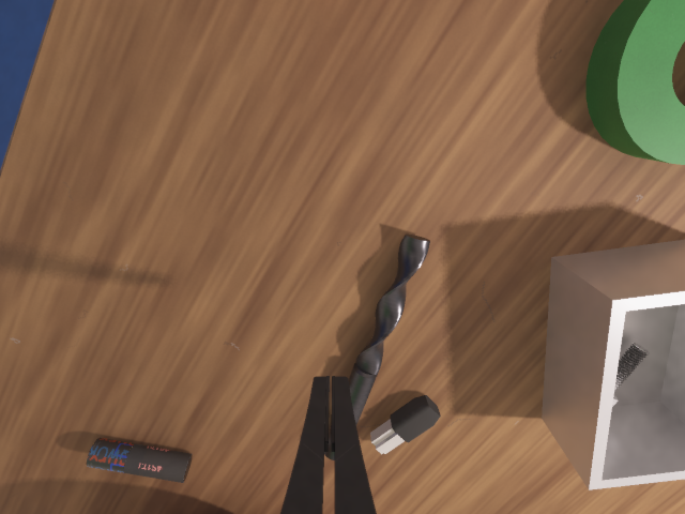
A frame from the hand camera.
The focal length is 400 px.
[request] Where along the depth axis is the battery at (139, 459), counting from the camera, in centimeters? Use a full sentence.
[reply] Looking through the camera, the battery at (139, 459) is about 20.8 centimeters away.
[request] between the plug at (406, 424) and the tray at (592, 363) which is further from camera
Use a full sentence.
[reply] Of the plug at (406, 424) and the tray at (592, 363), the more distant from the viewpoint is the plug.
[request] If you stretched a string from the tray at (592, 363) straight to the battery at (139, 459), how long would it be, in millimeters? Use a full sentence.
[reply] As the crow flies, the tray at (592, 363) to the battery at (139, 459) is 223 millimeters.
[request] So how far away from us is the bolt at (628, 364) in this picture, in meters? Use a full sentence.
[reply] The bolt at (628, 364) has a depth from the camera of 0.192 meters.
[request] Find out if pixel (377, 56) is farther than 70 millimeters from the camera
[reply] Yes
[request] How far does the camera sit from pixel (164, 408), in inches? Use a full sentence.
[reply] The distance from the camera to pixel (164, 408) is 8.3 inches.
